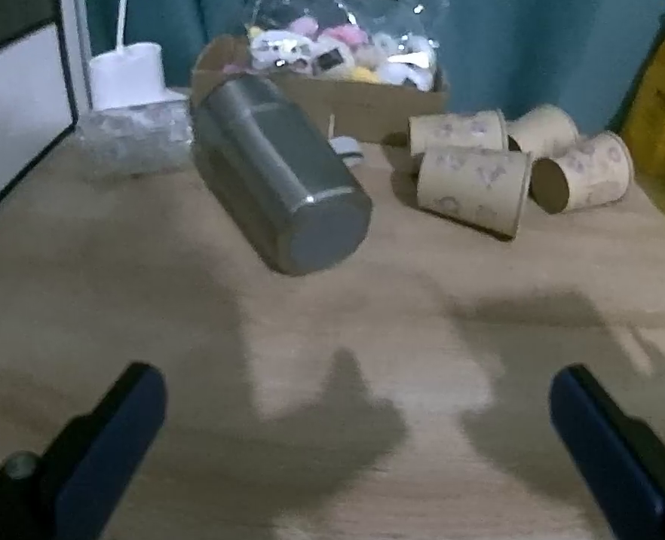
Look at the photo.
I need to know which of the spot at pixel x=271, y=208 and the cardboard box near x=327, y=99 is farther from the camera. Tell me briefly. The cardboard box near x=327, y=99, I'd say.
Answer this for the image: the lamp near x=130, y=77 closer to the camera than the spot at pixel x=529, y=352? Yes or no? no
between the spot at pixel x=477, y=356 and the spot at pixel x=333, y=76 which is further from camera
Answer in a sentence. The spot at pixel x=333, y=76 is further away.
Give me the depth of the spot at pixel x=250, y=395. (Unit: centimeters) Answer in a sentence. That's 24 cm.
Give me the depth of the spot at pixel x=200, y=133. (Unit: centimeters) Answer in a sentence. I'd say 34 cm.
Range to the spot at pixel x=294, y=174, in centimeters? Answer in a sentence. Its depth is about 27 cm.
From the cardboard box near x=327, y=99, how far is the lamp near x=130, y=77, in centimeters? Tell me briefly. Best guess: 22 cm.
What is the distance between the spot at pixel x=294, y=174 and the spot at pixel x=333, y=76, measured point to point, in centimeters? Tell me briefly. Just about 19 cm.
